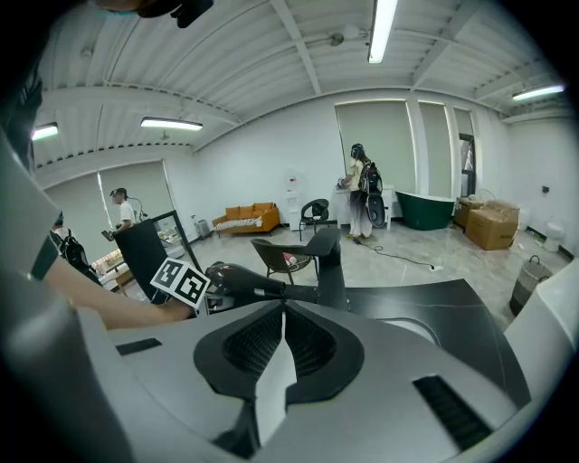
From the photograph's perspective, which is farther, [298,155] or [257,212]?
[257,212]

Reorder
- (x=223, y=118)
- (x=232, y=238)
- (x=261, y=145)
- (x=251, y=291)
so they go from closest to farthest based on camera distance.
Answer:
1. (x=251, y=291)
2. (x=223, y=118)
3. (x=261, y=145)
4. (x=232, y=238)

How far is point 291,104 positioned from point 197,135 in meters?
2.406

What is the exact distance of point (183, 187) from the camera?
303.4 centimetres

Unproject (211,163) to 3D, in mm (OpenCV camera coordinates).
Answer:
(-2048, -1856, 3186)

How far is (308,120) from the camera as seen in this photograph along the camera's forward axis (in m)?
2.290

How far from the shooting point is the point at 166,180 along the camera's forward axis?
103.73 inches

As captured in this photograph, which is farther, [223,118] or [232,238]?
[232,238]

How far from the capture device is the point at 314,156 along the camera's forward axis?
254.1 cm

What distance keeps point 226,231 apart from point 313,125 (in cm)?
304.7

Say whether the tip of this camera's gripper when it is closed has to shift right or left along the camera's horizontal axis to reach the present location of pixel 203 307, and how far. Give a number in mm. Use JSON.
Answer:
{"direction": "left", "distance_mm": 162}

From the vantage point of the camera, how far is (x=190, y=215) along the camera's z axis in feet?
10.756

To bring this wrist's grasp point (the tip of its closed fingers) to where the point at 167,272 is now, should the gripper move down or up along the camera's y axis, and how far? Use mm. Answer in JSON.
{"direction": "down", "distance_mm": 24}

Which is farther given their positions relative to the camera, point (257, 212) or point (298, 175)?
point (257, 212)

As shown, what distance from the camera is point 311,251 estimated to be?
201mm

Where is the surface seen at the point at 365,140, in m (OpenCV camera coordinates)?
(1.541, -1.797, 2.178)

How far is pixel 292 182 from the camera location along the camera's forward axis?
2.644 meters

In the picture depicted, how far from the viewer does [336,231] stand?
23.5cm

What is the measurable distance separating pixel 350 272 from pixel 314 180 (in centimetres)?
200.6

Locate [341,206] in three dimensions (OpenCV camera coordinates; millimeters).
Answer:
(966, -455, 2329)

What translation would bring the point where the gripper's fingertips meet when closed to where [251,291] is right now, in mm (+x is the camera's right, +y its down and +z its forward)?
(-83, 98, 219)

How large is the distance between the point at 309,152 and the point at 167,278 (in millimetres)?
2963

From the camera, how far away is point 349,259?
5.369ft

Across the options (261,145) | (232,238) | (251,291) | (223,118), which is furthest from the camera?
(232,238)

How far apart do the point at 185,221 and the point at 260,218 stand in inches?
85.73

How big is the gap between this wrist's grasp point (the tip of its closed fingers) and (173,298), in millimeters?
232

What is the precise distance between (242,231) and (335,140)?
2754mm
